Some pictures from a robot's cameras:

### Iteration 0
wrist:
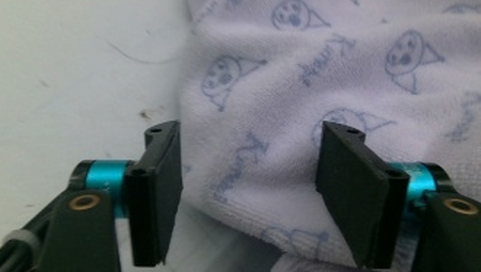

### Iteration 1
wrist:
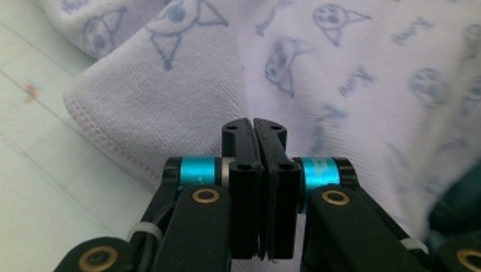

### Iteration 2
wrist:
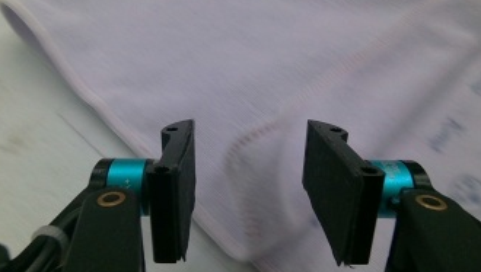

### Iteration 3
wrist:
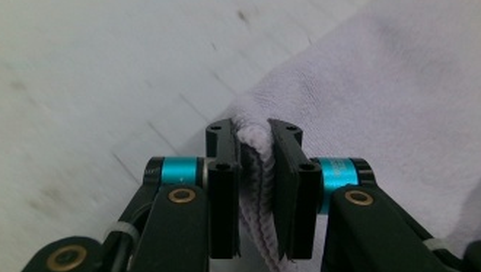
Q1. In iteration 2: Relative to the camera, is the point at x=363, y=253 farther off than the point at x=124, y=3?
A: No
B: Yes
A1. A

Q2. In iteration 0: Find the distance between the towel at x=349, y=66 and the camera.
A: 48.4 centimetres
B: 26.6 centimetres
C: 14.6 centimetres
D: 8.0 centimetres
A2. C

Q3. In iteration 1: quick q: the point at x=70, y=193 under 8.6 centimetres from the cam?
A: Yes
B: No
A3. B

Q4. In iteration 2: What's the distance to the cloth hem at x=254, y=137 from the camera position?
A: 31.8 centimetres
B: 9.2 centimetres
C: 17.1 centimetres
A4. C

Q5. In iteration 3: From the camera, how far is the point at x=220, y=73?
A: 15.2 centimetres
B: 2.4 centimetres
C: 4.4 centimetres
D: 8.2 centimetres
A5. A

